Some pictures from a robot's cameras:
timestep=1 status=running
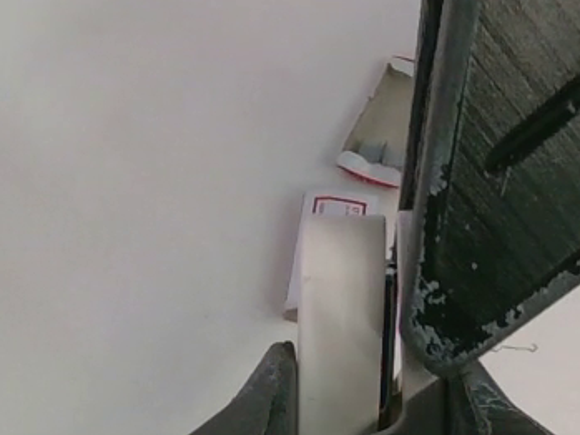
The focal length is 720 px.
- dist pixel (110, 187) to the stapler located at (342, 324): 11.8 inches
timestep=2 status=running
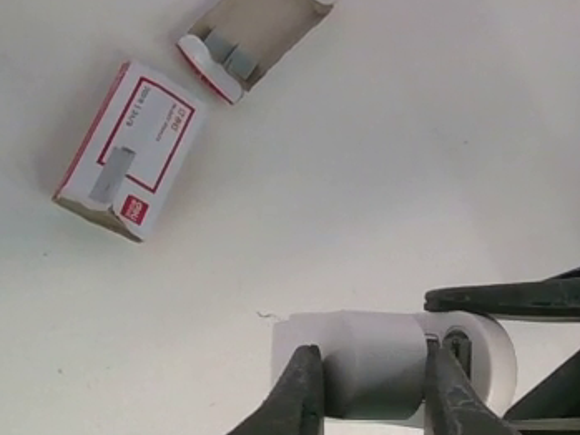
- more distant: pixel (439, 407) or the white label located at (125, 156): The white label located at (125, 156)
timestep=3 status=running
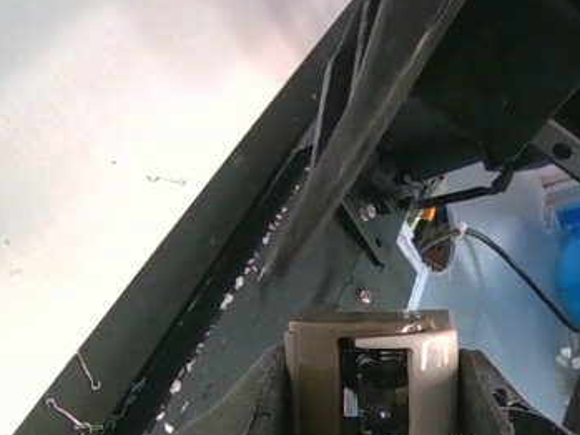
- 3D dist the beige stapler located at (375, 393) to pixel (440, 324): 0.7 inches
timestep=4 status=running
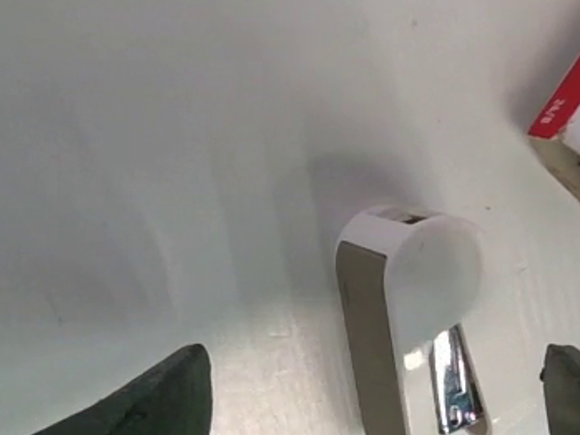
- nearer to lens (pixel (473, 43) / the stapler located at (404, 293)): The stapler located at (404, 293)
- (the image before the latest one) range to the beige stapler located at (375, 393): 4.7 inches
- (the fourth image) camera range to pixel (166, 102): 6.2 inches
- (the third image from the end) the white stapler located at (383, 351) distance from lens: 5.3 inches
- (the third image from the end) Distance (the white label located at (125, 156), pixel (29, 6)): 3.0 inches
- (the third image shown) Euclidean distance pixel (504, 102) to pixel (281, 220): 8.2 inches
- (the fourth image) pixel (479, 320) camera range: 7.6 inches
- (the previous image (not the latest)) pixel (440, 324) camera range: 4.9 inches
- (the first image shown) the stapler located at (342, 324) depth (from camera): 5.2 inches
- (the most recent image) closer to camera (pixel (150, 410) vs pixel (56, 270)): Pixel (150, 410)
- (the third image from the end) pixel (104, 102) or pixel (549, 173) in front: Pixel (104, 102)
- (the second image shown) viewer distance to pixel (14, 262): 11.8 inches
